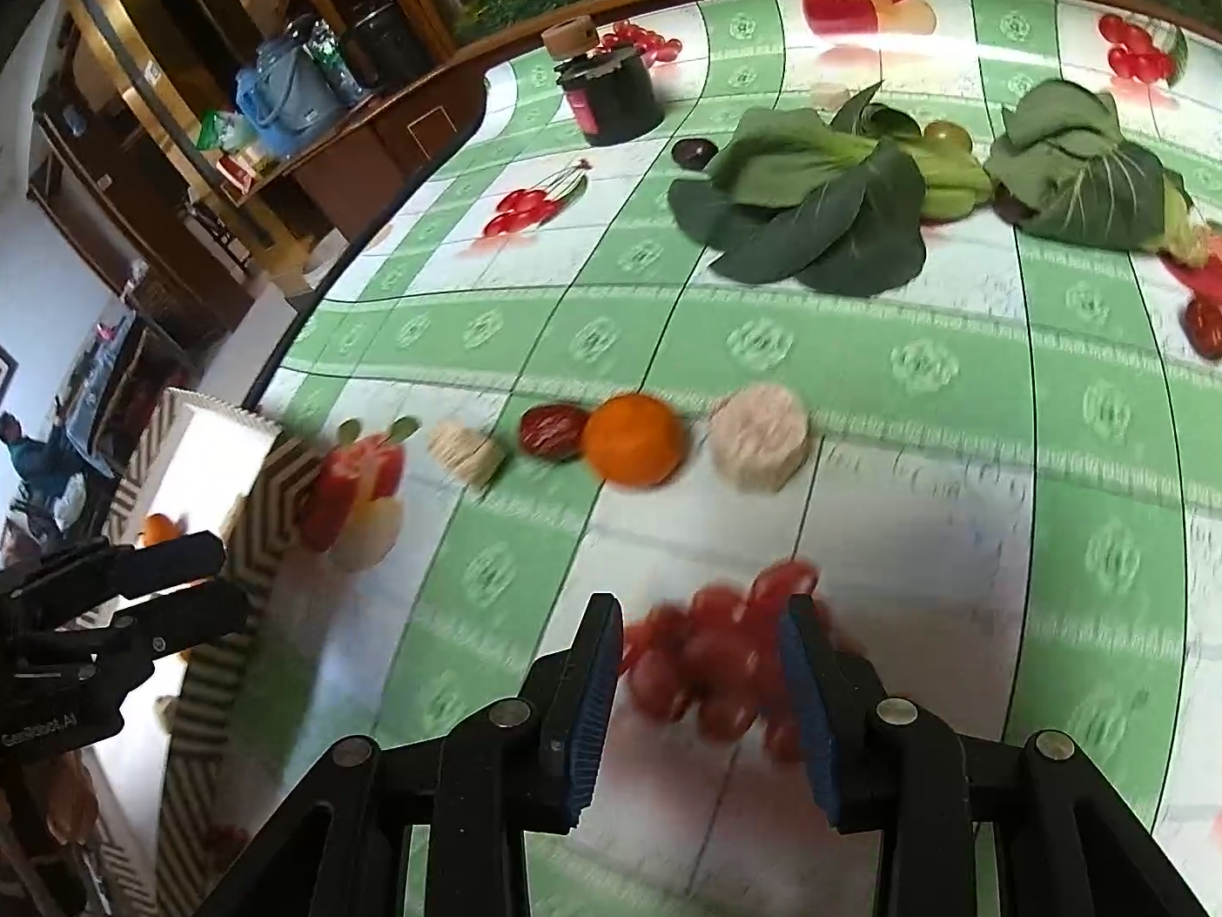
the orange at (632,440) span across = 0.032 m
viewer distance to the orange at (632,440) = 0.154 m
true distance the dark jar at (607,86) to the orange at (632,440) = 0.258 m
